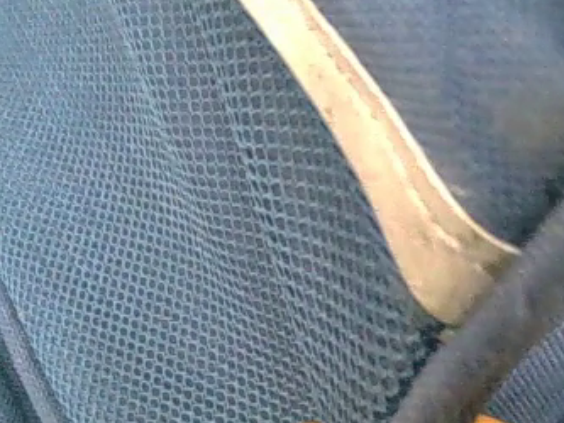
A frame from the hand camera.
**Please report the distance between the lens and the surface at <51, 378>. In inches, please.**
Close to 4.9in.

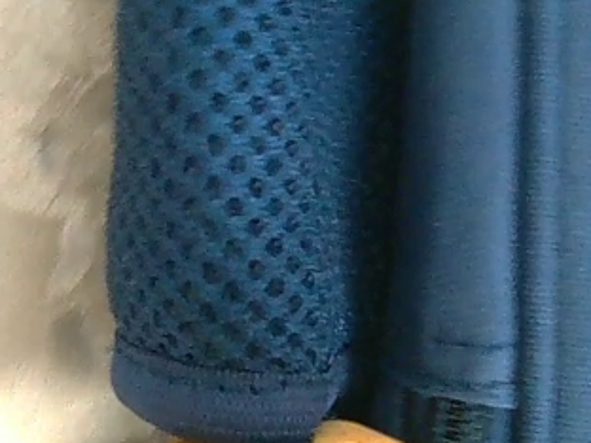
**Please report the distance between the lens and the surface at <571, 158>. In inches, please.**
Close to 4.2in.

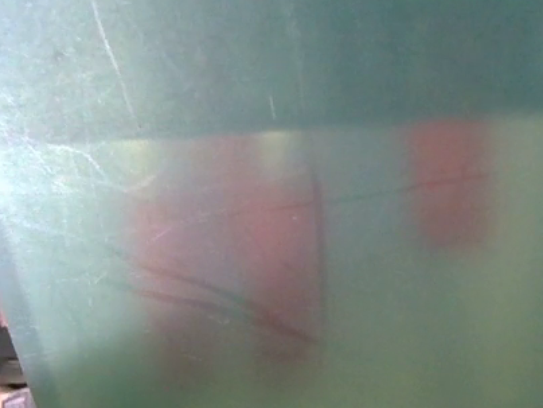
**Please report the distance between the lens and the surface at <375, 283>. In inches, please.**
Close to 2.3in.

